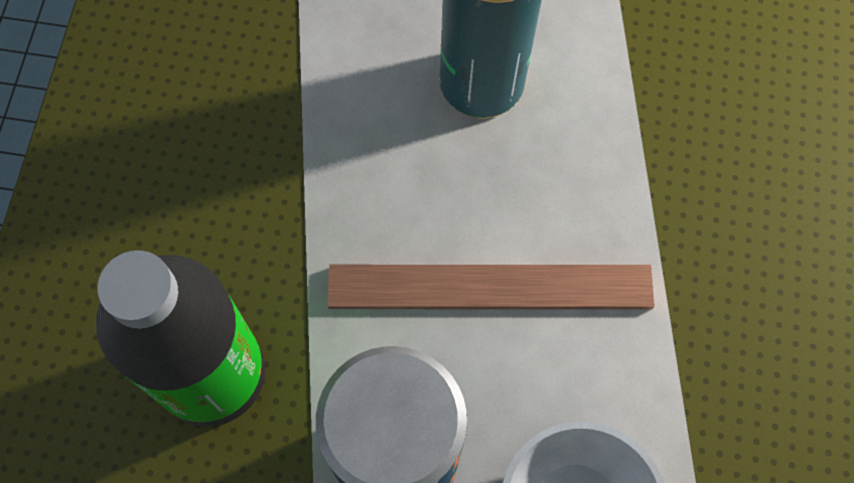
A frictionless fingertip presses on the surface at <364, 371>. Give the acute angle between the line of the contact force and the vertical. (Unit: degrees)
0 degrees
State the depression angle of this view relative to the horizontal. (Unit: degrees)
70 degrees
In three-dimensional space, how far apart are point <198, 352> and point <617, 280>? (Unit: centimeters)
25.1 cm
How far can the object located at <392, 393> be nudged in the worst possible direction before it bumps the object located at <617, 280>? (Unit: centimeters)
5.2 cm
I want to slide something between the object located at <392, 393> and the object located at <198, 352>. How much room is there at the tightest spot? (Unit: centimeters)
5.2 cm
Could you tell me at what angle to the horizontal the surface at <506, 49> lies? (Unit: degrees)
90 degrees
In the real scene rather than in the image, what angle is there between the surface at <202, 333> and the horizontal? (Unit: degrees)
62 degrees
